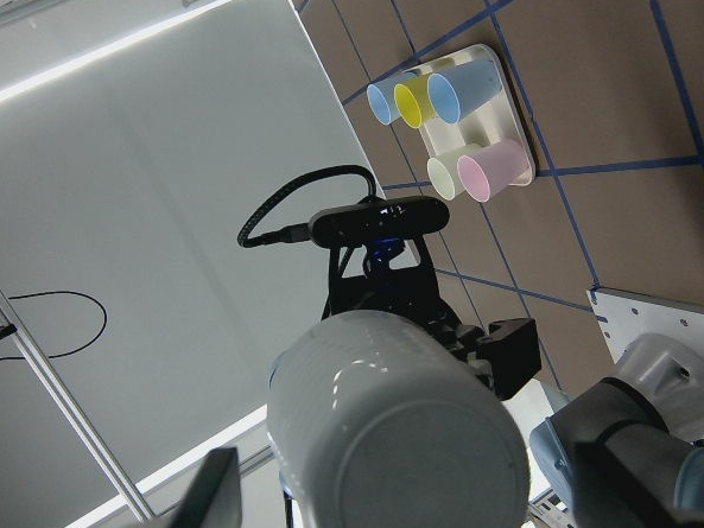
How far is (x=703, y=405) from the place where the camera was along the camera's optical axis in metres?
0.670

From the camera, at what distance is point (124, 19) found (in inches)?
57.29

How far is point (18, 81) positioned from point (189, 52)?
0.446m

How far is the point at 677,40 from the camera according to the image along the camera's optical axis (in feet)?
1.648

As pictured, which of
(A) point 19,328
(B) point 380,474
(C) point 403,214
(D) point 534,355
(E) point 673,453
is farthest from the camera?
(A) point 19,328

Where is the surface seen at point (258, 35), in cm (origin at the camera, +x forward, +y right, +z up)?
(161.1, -27.5, 67.4)

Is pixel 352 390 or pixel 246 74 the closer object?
pixel 352 390

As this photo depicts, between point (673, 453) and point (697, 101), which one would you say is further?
point (673, 453)

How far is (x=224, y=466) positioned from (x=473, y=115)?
0.829m

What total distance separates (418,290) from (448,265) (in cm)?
102.8

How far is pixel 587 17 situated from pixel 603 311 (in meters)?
0.434

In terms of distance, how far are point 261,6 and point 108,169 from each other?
2.112ft

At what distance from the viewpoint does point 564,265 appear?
87.2cm

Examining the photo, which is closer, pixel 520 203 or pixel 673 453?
pixel 673 453

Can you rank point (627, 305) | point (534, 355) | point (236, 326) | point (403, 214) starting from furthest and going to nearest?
point (236, 326), point (627, 305), point (403, 214), point (534, 355)

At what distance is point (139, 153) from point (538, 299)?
46.02 inches

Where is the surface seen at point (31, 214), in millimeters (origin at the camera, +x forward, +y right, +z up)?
(1516, -875, 136)

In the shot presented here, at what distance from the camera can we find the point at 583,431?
2.121ft

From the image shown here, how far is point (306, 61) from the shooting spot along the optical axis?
1667mm

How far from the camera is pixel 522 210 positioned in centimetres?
89.7

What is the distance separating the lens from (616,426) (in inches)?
24.80

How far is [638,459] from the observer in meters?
0.569

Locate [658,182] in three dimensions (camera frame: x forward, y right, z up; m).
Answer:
(0.611, 0.347, 0.093)
